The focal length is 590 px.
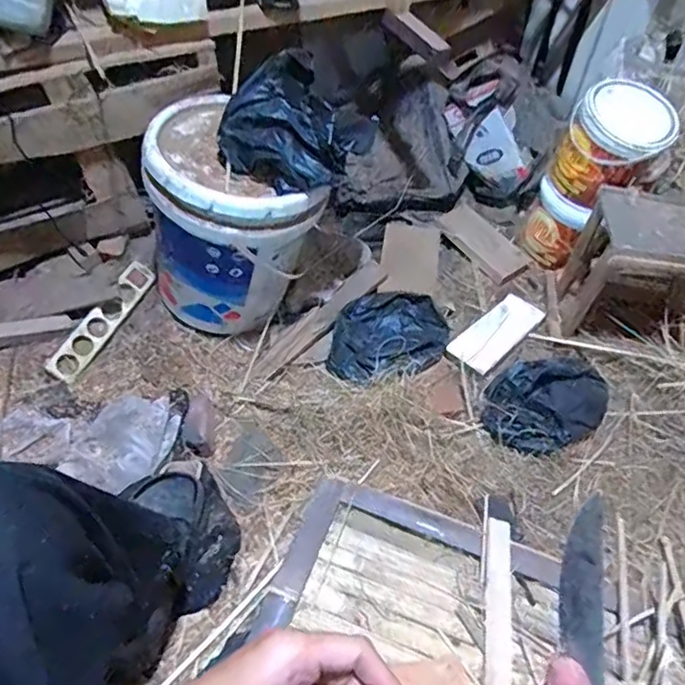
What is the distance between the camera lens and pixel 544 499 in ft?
3.25

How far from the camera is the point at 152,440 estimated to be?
951mm

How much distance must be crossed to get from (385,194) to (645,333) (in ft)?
2.15

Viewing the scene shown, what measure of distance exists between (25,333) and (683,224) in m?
1.21

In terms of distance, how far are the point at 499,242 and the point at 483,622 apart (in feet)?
3.37

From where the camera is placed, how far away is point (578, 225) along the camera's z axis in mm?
1229

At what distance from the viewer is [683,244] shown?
1.02 m

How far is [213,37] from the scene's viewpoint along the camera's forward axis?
99.9 cm

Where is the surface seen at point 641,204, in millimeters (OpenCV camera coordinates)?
(548, -253, 1077)

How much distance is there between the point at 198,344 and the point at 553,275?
2.552 ft

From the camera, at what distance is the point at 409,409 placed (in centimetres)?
100.8

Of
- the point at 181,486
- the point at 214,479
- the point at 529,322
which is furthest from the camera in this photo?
the point at 529,322

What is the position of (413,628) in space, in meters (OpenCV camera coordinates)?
(0.063, 0.252, 0.518)

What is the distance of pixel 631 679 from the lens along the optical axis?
0.49 m

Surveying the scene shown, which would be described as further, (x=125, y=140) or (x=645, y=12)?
(x=645, y=12)

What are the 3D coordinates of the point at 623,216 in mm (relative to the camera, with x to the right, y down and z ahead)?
(505, -227, 1057)

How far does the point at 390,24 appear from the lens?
1135 mm

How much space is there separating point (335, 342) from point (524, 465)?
41.3 cm

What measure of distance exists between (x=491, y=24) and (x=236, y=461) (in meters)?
1.41

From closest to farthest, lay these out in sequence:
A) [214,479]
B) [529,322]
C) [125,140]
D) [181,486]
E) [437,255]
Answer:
[181,486] < [214,479] < [125,140] < [529,322] < [437,255]

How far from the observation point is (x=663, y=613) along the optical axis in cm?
51.1

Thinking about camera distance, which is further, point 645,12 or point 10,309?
point 645,12
